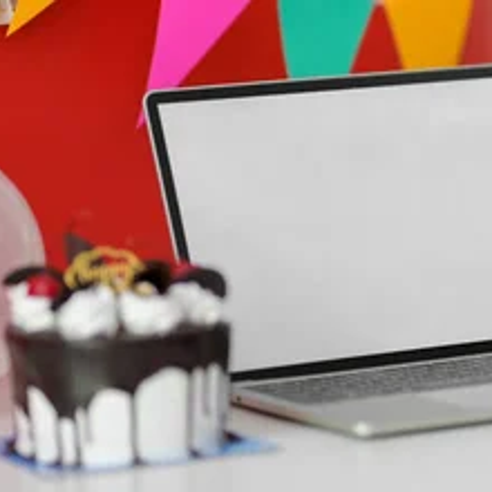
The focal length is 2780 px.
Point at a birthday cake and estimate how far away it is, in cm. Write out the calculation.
Pixel: (117, 361)
Opposite edges: (10, 358), (226, 363)
Span in pixels = sqrt((226 - 10)^2 + (363 - 358)^2) = 216 px
Physical span ≈ 11.4 cm
Distance = focal length * physical span / span in pixels = 2780 * 11.4 / 216 = 146.7 cm
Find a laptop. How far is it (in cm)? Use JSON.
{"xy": [396, 253], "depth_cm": 177.6}
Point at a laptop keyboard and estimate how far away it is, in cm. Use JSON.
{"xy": [452, 372], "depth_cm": 170.2}
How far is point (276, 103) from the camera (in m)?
1.759
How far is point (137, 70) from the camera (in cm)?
191.8
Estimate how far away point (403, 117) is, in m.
1.810
